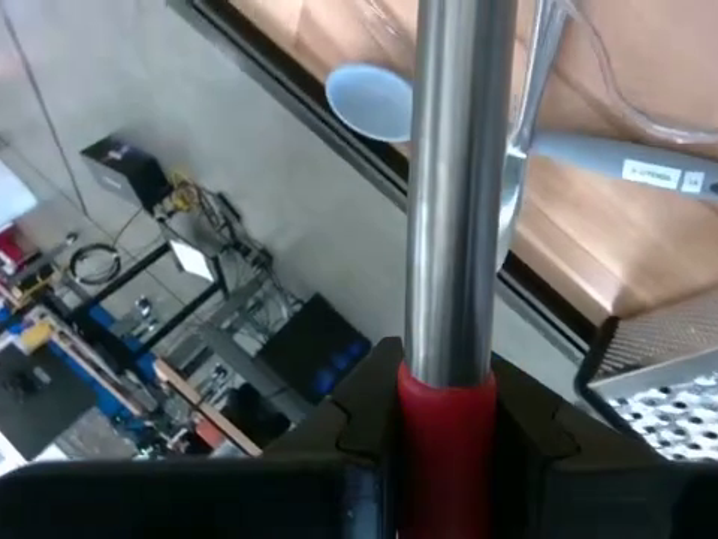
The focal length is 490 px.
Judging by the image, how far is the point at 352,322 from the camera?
2.78 metres

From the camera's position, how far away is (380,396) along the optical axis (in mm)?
76

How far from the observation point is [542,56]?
0.25 metres

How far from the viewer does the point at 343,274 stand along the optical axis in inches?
97.85

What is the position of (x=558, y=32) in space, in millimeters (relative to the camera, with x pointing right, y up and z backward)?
(103, 122, -244)

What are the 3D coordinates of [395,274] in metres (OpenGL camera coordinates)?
(0.167, -0.024, -2.174)

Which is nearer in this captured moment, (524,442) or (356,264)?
(524,442)

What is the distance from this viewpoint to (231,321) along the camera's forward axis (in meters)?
3.00

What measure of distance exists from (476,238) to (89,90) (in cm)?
342.3

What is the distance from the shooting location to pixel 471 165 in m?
0.07

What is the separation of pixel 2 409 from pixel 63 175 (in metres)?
2.54

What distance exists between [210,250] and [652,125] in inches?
122.67

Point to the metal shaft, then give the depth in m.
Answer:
[456, 178], 0.067 m

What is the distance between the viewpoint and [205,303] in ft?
10.82

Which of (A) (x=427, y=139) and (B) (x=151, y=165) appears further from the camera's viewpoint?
(B) (x=151, y=165)

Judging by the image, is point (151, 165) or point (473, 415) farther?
point (151, 165)

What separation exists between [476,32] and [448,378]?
0.160 ft

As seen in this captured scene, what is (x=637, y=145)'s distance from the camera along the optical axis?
255mm
